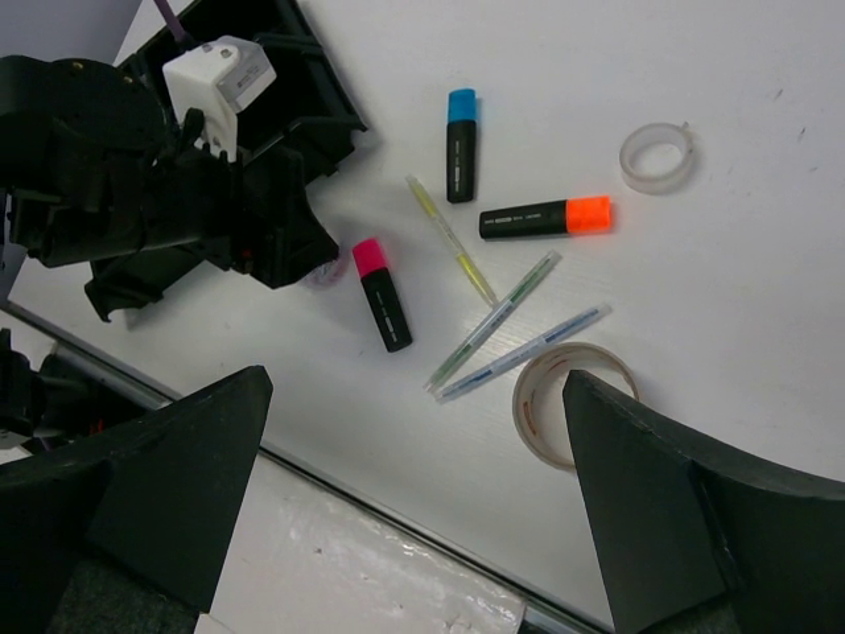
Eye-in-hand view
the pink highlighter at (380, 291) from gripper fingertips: 12.1 inches.
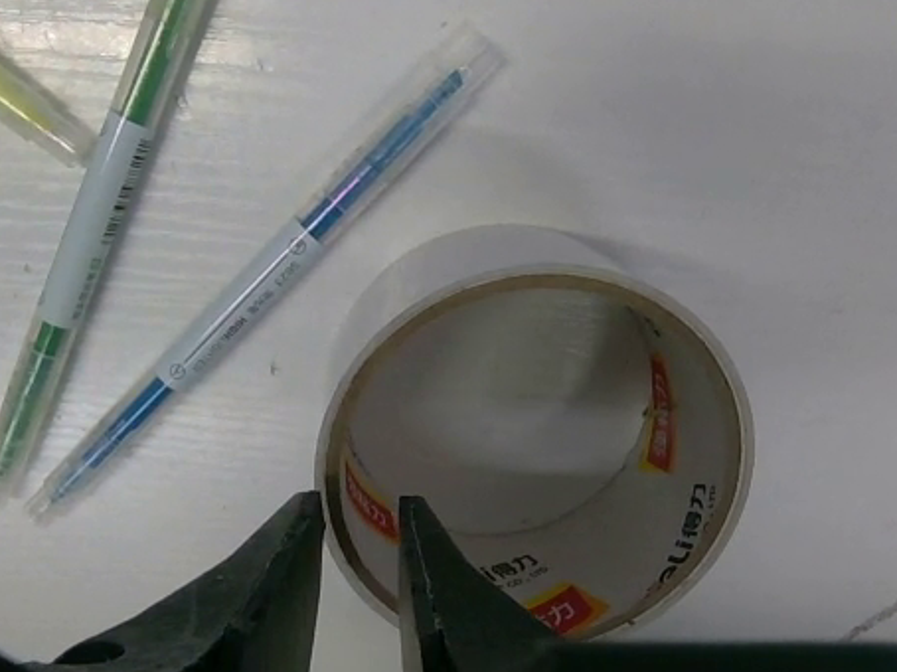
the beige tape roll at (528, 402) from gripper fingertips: 2.4 inches.
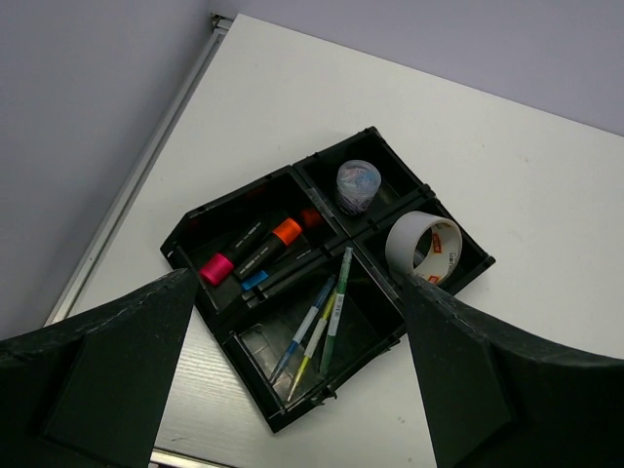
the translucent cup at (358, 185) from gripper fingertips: 14.9 inches.
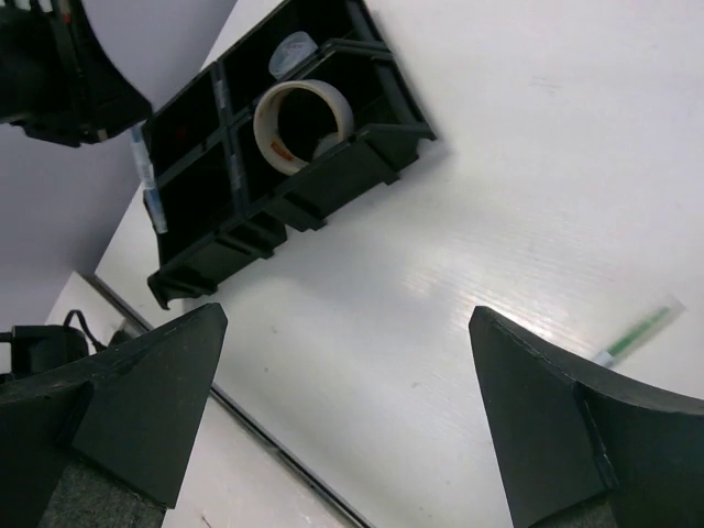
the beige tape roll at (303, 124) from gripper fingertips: 14.1 inches.
